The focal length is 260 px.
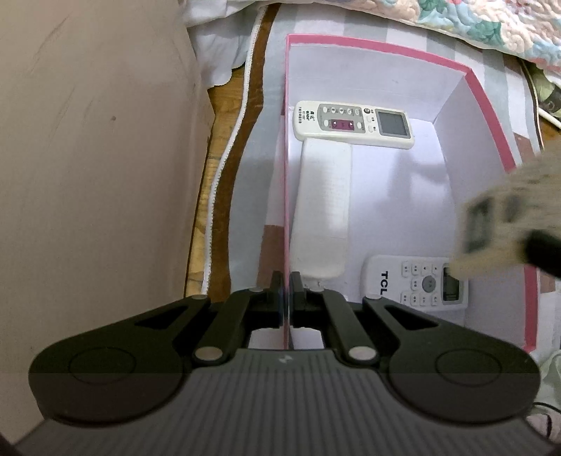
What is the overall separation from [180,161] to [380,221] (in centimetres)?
20.3

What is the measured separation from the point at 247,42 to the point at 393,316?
360 millimetres

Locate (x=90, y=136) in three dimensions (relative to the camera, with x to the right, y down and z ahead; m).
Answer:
(-0.097, -0.040, 0.101)

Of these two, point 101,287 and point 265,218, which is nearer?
point 101,287

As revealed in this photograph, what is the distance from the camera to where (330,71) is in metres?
0.24

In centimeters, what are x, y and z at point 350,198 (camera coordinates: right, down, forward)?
(6.8, -1.9, 26.4)

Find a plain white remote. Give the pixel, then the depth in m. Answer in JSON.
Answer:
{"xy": [324, 207], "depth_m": 0.244}

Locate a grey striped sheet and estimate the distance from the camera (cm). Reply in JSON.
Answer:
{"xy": [267, 116], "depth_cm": 29.6}

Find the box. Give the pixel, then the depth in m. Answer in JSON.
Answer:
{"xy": [487, 116], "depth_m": 0.190}

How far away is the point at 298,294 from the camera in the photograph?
102 mm

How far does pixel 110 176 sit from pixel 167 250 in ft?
0.32

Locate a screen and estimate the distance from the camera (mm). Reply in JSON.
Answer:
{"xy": [392, 123], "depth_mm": 278}

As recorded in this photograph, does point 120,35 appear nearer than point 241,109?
Yes

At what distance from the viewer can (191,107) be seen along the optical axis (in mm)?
225

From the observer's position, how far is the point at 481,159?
211 millimetres

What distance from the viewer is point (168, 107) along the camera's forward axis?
180 millimetres

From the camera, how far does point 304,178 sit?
25.5cm

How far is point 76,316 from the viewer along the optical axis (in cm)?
9.2

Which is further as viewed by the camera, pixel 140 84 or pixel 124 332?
pixel 140 84

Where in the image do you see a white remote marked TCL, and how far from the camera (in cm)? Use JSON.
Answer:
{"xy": [414, 282], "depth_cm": 22.3}

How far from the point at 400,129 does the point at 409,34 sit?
17.3cm

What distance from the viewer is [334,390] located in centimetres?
4.7
